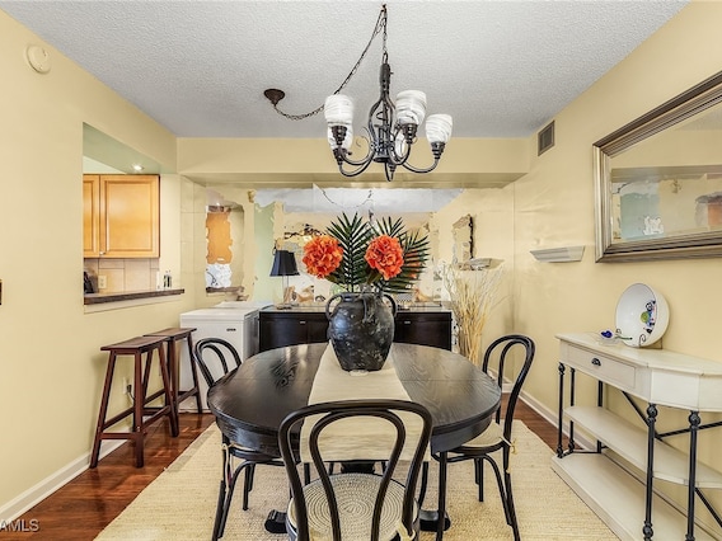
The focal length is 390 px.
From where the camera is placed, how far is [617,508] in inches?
75.2

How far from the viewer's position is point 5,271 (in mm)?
1898

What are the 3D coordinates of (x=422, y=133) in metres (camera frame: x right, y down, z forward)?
(0.57, -1.26, 3.56)

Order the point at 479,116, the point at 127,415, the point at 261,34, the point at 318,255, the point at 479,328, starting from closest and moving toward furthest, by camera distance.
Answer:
the point at 318,255 → the point at 261,34 → the point at 127,415 → the point at 479,116 → the point at 479,328

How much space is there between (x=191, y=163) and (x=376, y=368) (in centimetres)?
295

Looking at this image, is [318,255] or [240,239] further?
[240,239]

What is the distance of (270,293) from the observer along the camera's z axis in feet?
13.6

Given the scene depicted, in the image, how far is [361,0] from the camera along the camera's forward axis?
5.84 feet

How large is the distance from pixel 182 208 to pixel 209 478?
2.50 m

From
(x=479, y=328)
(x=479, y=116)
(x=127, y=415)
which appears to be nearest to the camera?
(x=127, y=415)

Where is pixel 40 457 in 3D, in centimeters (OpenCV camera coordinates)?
(-175, 102, 209)

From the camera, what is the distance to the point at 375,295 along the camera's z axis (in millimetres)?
1735

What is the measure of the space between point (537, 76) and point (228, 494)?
2985 millimetres

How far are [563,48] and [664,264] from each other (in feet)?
4.32

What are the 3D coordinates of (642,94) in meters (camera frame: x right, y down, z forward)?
(1.58, -0.99, 2.18)

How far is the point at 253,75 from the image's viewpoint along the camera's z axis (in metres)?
2.48

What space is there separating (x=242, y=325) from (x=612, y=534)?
114 inches

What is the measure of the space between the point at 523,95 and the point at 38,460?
12.4 feet

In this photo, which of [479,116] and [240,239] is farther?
[240,239]

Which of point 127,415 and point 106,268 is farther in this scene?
point 106,268

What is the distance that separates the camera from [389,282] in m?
1.85

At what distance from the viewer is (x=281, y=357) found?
2.20 meters

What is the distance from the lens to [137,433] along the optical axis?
240 centimetres
